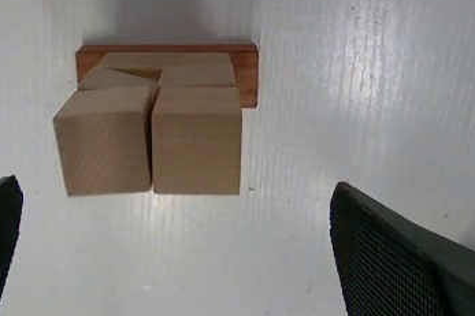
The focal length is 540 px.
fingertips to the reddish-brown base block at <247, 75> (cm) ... 12.5
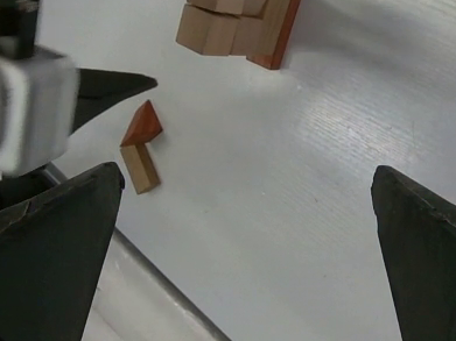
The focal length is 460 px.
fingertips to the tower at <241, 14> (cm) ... 22.2
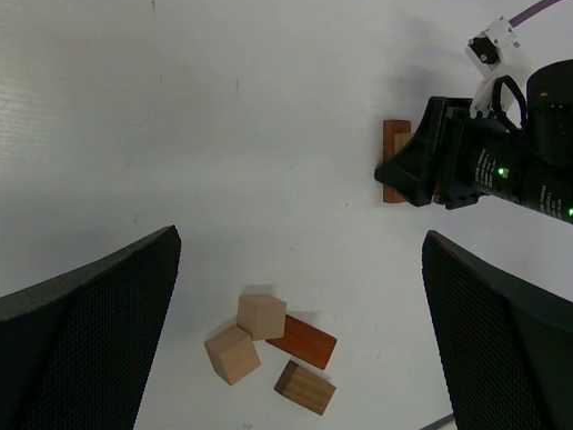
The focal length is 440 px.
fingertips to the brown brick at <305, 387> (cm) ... 30.8
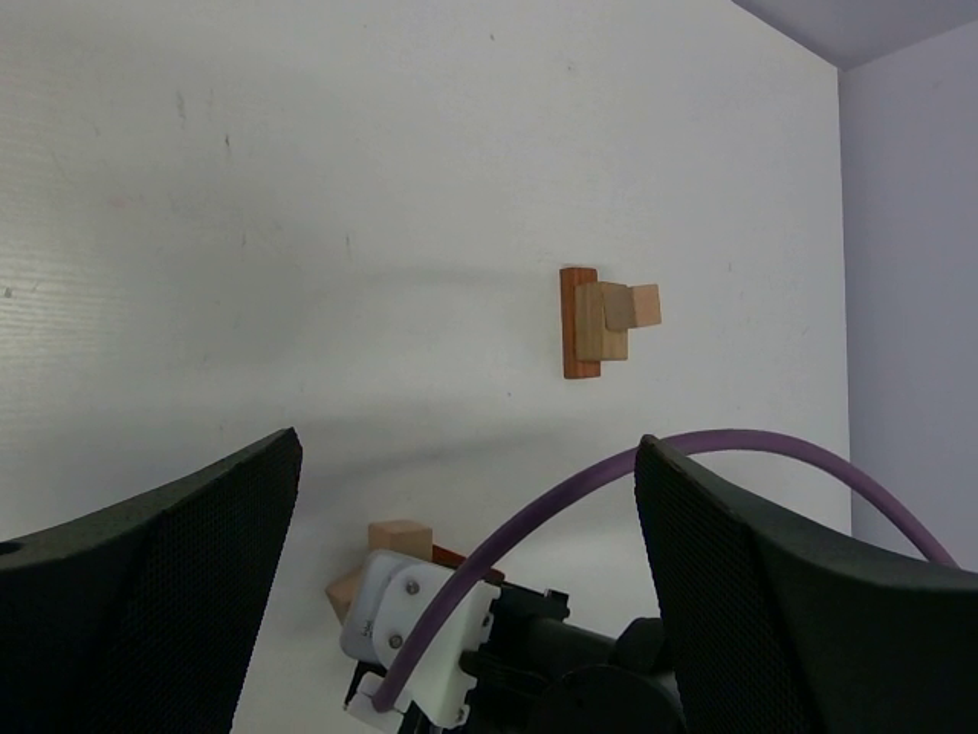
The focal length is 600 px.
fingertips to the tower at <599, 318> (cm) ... 31.8
